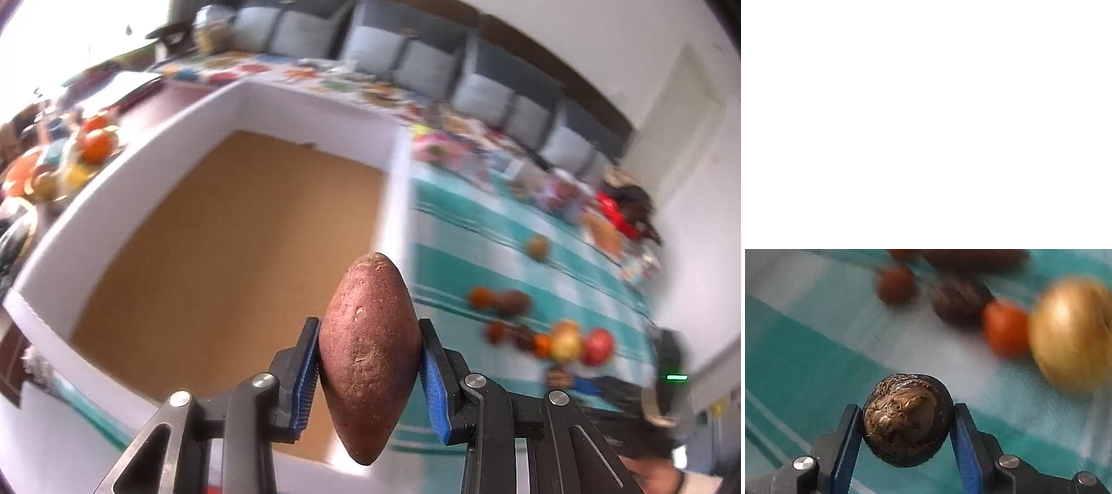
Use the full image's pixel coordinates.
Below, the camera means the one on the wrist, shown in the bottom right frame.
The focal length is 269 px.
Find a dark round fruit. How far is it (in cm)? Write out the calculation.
Position in the image: (959, 301)
Edges: (931, 297), (985, 306)
Apparent size = sqrt((985 - 931)^2 + (306 - 297)^2) = 55 px
Real size ≈ 3.6 cm
Depth = focal length * real size / apparent size = 269 * 3.6 / 55 = 17.6 cm
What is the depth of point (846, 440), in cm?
8.9
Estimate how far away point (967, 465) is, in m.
0.080
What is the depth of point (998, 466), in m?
0.072
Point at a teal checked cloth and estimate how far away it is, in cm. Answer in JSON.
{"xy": [796, 349], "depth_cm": 19.6}
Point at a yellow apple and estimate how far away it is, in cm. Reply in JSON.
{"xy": [1079, 333], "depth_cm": 10.9}
